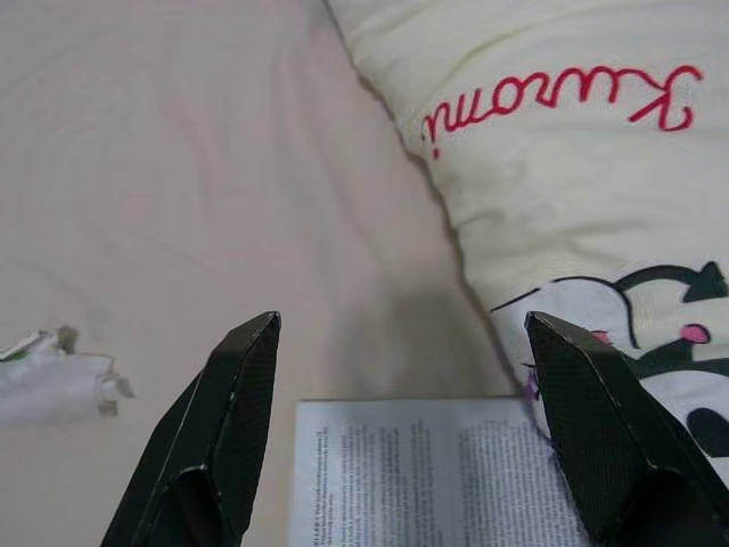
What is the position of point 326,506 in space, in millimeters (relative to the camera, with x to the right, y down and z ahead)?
(-22, 139, 268)

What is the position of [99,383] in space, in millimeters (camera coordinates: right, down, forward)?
(-179, 77, 311)

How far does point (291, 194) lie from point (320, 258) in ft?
0.191

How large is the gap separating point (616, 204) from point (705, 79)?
0.085m

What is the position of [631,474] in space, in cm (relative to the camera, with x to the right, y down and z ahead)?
(4.1, 3.1, 6.9)

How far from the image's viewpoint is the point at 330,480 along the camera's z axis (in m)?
0.274

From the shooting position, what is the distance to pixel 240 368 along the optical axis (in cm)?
8.1

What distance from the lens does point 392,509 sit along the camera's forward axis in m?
0.264

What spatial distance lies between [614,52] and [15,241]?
17.00 inches

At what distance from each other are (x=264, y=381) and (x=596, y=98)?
0.758 ft

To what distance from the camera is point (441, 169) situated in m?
0.282

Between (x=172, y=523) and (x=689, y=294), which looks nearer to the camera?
(x=172, y=523)

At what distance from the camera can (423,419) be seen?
0.927 ft

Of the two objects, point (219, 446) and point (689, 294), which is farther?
point (689, 294)

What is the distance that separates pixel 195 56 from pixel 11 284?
0.785 ft

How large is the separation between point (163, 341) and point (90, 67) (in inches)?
10.74

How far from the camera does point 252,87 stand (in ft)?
1.275

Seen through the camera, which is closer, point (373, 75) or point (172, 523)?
point (172, 523)

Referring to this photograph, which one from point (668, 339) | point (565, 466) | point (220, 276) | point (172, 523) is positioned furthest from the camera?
point (220, 276)

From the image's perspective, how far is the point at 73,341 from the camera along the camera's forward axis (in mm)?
324

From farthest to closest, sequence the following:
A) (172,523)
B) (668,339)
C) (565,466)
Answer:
(668,339) → (565,466) → (172,523)

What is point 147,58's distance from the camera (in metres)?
0.411

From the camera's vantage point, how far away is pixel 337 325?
0.313m
